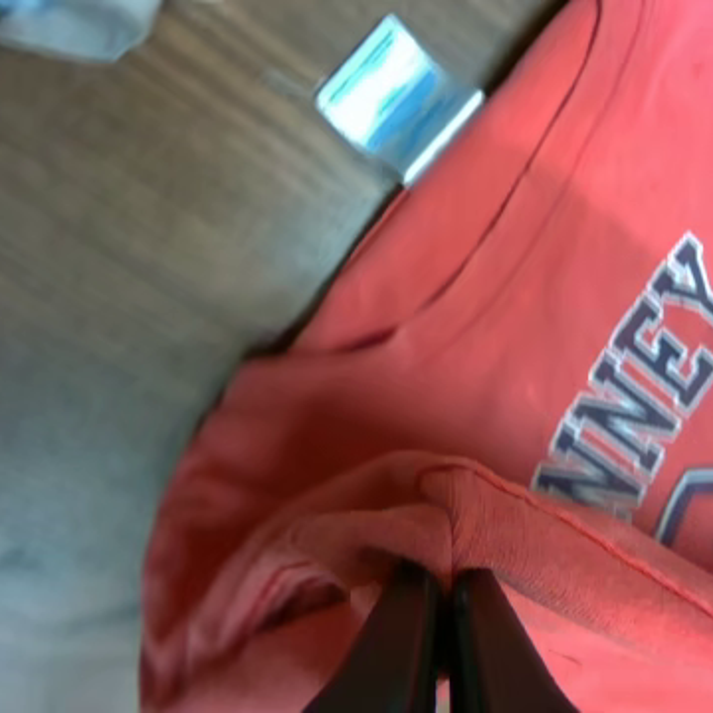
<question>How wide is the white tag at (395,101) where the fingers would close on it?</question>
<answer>Approximately 3.6 cm.</answer>
